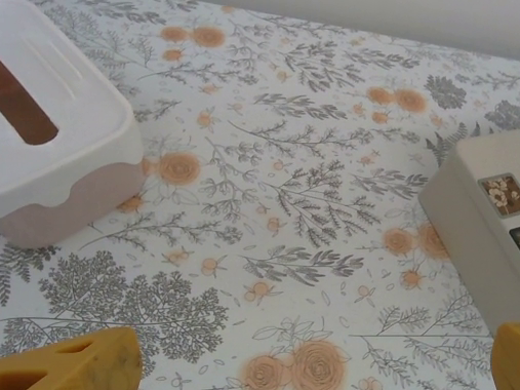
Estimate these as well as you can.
The distance between the lens and the box near 64,149 is 11.0 inches.
The lateral offset of the box near 64,149 from the gripper fingertips is 6.8 inches to the left.
